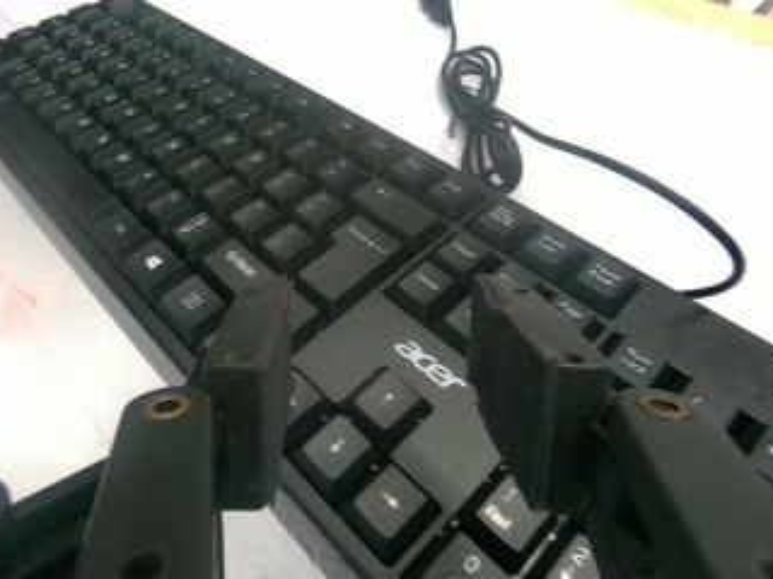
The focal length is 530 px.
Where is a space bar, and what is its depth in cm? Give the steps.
Position in the image: (66, 177)
Edge pixels: (34, 172), (62, 145)
Size in pixels = sqrt((62 - 34)^2 + (172 - 145)^2) = 39 px
Real size: about 1.7 cm
Depth = focal length * real size / size in pixels = 530 * 1.7 / 39 = 23.1 cm
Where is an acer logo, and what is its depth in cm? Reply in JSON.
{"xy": [440, 375], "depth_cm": 15.0}
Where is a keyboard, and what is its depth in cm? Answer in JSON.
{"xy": [213, 182], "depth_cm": 20.8}
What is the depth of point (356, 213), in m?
0.195
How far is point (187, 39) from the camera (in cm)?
28.3
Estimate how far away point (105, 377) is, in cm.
17.4
